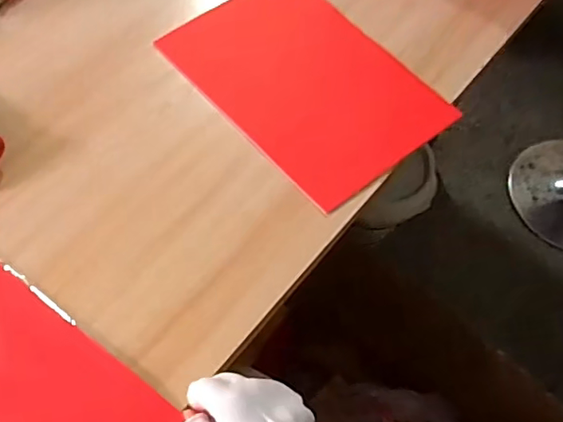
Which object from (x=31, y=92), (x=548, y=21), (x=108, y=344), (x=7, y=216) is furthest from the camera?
(x=548, y=21)

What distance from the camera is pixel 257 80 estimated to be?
699 mm

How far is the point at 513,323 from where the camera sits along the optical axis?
1.60 meters

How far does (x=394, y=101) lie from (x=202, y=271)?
31.1 centimetres

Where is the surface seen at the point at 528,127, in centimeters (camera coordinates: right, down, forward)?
(68.0, -21.4, 176.6)

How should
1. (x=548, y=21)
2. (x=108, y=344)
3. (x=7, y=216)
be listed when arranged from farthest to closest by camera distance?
(x=548, y=21), (x=7, y=216), (x=108, y=344)

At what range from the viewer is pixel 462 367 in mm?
886

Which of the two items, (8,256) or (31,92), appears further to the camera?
(31,92)

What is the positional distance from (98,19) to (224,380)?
47.5 centimetres

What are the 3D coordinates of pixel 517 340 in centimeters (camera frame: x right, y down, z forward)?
(62.8, 36.8, 158.6)

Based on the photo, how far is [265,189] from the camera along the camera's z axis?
1.887ft

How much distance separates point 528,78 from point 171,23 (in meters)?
1.35

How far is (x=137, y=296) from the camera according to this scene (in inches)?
19.67

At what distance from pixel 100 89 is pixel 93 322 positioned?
277 millimetres

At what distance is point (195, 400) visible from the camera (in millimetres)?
441

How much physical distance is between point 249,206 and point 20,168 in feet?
0.79

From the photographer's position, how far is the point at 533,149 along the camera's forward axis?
1.75 metres

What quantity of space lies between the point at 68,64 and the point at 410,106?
0.39 m

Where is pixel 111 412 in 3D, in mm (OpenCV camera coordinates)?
(-148, 175, 442)

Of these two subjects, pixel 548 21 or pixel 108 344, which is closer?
pixel 108 344

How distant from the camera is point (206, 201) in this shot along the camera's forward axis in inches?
21.99

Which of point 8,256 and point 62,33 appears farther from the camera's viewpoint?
point 62,33

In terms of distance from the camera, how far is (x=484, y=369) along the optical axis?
2.815 feet
